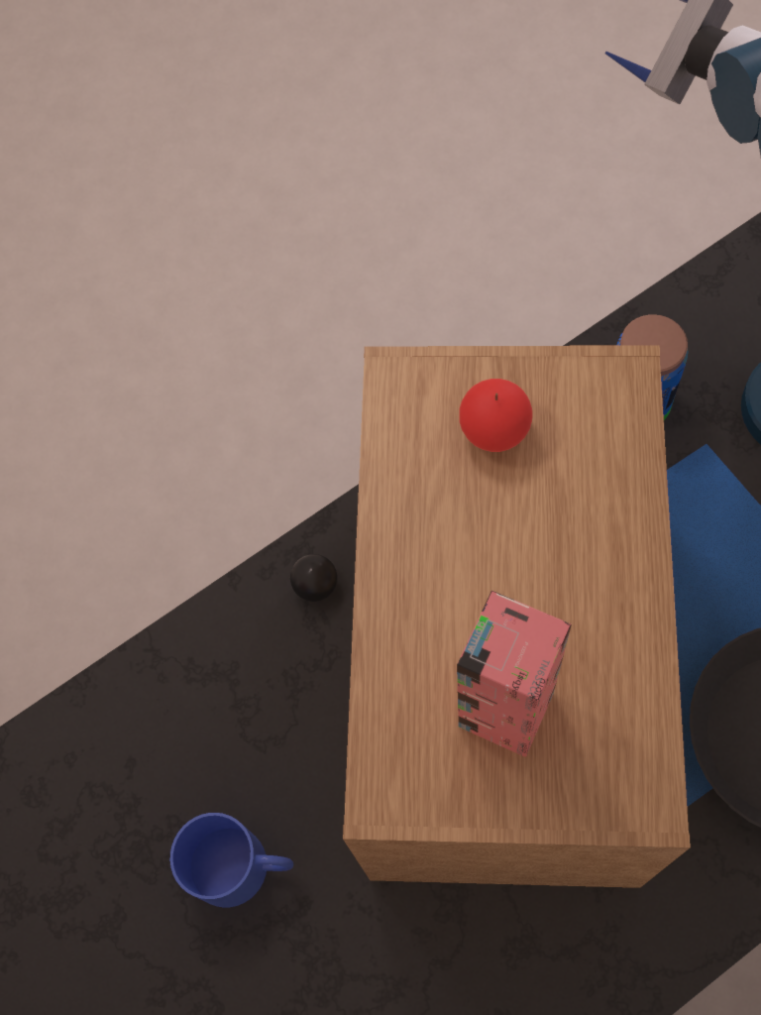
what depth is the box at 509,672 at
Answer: 0.91 meters
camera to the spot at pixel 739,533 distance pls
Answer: 1.51 meters
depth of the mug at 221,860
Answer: 1.39 meters
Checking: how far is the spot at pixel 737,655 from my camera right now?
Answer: 1.43 meters
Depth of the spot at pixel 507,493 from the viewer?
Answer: 1.19 meters
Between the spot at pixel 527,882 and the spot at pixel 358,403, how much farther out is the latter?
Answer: 1.20 meters
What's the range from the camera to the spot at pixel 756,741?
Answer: 1.41 meters
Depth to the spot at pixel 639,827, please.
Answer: 1.06 meters
